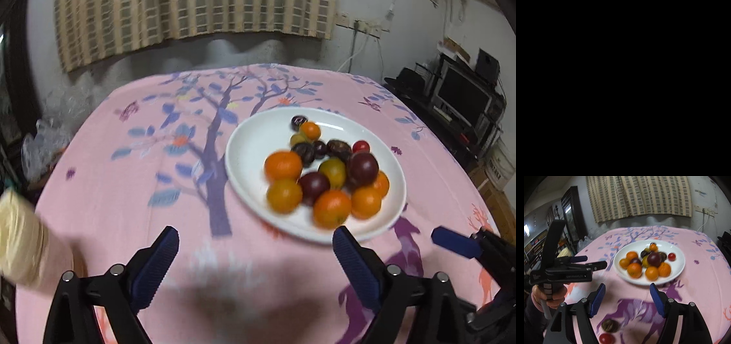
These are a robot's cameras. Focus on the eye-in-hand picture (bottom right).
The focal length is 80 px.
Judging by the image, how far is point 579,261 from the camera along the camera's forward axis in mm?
205

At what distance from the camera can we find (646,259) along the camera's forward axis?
244mm

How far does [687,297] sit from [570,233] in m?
2.07

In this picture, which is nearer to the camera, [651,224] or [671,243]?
[671,243]

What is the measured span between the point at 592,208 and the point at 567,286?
127.7cm

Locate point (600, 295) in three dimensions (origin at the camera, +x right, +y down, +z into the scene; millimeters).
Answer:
(-35, 41, 95)

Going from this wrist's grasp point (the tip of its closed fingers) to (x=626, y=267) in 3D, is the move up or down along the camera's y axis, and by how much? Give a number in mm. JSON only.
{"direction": "up", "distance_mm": 24}

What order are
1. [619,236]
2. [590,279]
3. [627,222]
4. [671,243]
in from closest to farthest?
[590,279] < [671,243] < [619,236] < [627,222]

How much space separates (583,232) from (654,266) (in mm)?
1644

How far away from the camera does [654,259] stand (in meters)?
0.20

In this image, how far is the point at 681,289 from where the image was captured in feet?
0.56

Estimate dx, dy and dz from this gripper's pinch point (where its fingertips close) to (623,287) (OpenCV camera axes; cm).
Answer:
(-1.3, 3.2, 9.3)

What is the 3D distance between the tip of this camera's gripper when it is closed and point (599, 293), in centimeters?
5.4

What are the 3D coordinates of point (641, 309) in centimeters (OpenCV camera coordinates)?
(3.2, 10.6, 16.3)

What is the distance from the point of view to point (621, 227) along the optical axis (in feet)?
3.73

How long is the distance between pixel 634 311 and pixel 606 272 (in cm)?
17.6

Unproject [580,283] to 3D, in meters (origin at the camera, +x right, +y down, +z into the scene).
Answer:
(-0.184, 0.076, 0.266)

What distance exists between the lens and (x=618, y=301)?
19.0 centimetres

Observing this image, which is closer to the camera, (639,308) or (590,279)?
(590,279)

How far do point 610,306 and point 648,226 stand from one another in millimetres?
608

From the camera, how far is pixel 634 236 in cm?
47.7

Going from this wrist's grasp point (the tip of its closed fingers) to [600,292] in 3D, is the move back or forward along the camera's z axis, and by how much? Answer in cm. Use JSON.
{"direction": "back", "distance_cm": 3.6}

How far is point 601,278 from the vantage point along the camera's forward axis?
271 millimetres

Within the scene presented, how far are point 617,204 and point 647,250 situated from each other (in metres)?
0.87

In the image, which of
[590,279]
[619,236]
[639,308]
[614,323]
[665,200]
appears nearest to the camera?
[590,279]

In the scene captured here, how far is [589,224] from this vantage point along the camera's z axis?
132.5 centimetres

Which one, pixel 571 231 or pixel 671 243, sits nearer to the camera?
pixel 671 243
